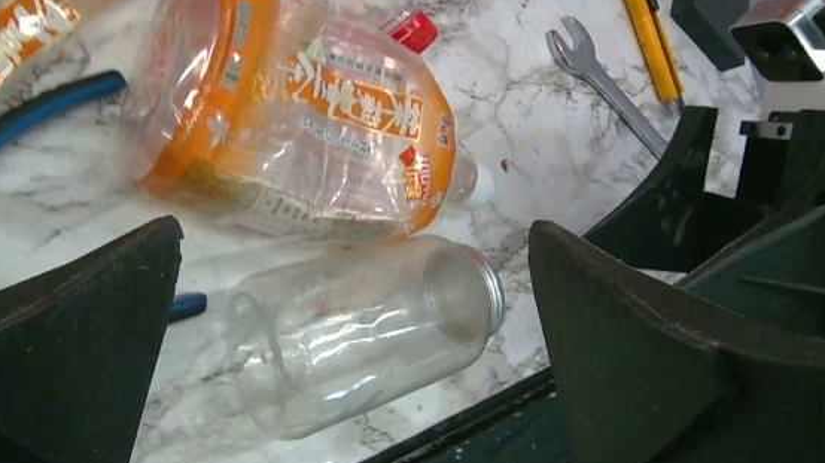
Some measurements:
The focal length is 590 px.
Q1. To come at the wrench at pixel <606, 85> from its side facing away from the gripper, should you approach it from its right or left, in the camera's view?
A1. Right.

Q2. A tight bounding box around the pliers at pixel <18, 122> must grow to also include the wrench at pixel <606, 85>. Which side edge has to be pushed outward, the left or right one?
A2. Right.

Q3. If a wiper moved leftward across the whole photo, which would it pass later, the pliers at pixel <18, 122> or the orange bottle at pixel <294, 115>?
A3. The pliers.

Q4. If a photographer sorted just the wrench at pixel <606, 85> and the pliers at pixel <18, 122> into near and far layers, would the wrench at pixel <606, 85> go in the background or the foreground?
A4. The background.

